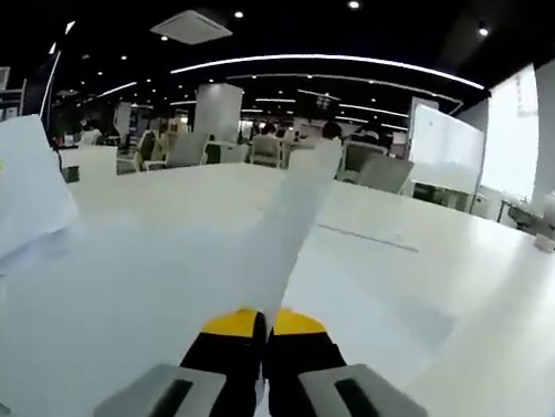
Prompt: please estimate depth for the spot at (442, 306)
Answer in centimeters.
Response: About 18.4cm.

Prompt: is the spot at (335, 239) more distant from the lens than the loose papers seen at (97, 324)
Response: Yes.

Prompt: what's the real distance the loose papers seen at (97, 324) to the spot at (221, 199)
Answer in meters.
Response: About 0.362m.

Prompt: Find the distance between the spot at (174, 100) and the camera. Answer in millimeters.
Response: About 4579mm.

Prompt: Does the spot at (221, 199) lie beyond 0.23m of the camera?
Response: Yes.

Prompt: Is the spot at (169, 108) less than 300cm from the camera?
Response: No.

